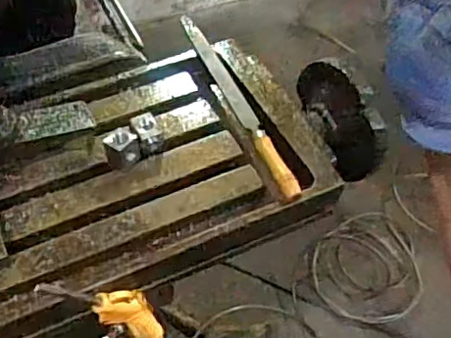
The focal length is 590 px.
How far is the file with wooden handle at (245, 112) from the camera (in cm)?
64.4
